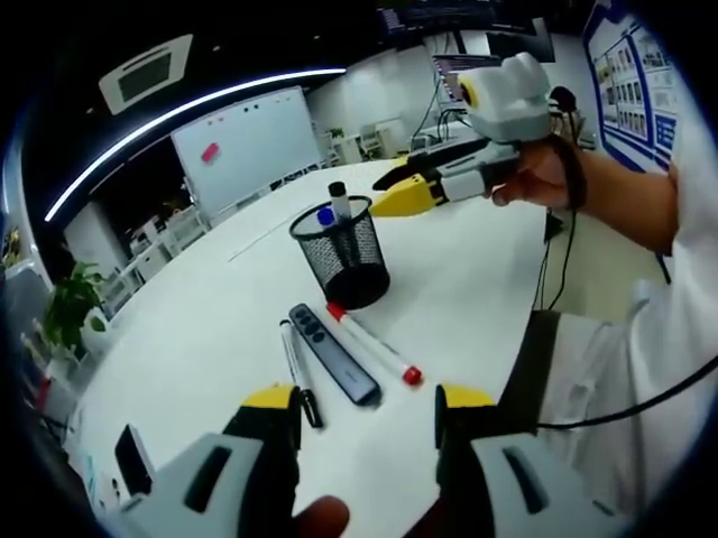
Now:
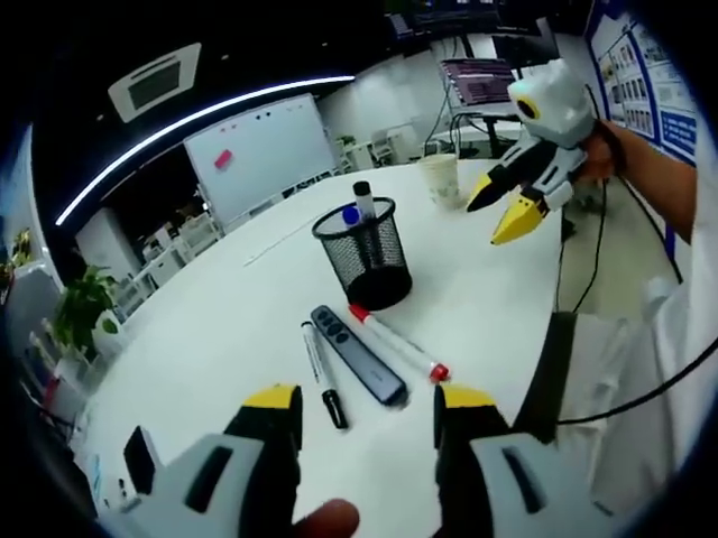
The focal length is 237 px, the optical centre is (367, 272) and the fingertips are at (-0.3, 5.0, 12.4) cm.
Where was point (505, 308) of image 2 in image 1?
[483, 308]
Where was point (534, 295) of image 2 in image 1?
[513, 294]
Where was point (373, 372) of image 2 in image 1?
[347, 372]
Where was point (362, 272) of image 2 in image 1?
[341, 270]
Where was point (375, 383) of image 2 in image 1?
[349, 384]
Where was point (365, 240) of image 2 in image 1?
[341, 240]
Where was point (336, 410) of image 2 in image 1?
[311, 410]
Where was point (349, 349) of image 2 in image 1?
[325, 348]
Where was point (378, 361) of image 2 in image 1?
[353, 361]
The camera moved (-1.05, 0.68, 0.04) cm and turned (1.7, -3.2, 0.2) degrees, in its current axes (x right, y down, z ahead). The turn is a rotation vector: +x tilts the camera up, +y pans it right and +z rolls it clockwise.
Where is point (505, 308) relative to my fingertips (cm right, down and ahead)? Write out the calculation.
Same point in image 1: (483, 308)
Lens distortion: too large to triangulate
Depth by eye: about 19.3 cm
Right of the camera: about 12.9 cm
Down from the camera: about 3.4 cm
From the fingertips = (right, down, depth) - fingertips = (12.9, 3.4, 19.3) - (-0.3, 5.0, 12.4) = (13.2, -1.6, 6.9) cm
Between the fingers? no
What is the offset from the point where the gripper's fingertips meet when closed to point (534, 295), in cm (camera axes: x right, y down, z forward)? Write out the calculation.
Same point in image 1: (513, 294)
Lens distortion: too large to triangulate
Depth by eye: about 19.0 cm
Right of the camera: about 16.5 cm
Down from the camera: about 2.2 cm
From the fingertips = (right, down, depth) - fingertips = (16.5, 2.2, 19.0) - (-0.3, 5.0, 12.4) = (16.8, -2.8, 6.6) cm
Between the fingers? no
